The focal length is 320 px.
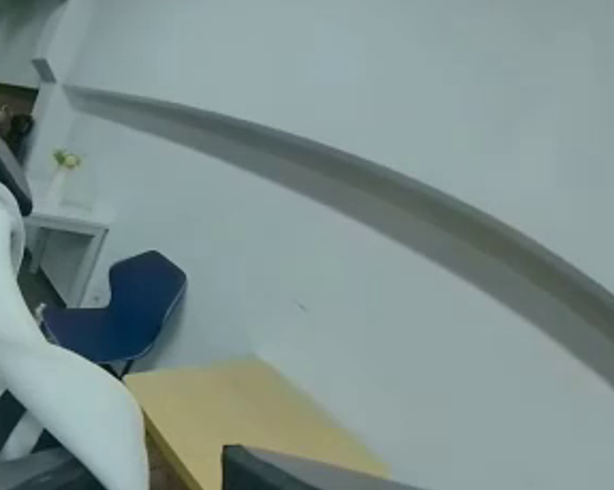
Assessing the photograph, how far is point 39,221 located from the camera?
1.20 m

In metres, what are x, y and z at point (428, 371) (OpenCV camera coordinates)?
(0.376, 0.354, 0.961)

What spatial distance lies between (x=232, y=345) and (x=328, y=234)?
561 mm

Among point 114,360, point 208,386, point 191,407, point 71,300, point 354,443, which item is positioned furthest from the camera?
point 71,300

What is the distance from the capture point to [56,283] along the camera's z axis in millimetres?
1751

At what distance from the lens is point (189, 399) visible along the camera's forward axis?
75.3 cm

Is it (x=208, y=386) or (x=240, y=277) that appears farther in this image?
(x=240, y=277)

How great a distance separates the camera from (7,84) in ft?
8.81

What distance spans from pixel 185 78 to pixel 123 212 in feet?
2.54

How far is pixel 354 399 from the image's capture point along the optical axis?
102.8 centimetres

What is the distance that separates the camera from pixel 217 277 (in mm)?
1284

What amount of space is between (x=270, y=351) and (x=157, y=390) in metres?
0.51

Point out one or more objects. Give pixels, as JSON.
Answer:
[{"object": "cloth", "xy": [73, 409]}]

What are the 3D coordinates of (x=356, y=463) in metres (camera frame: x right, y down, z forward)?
(0.188, 0.627, 0.881)

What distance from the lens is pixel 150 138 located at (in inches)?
60.18

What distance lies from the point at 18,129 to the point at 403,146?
2621 millimetres

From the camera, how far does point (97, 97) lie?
179.3 cm

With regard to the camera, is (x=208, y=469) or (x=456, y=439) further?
(x=456, y=439)
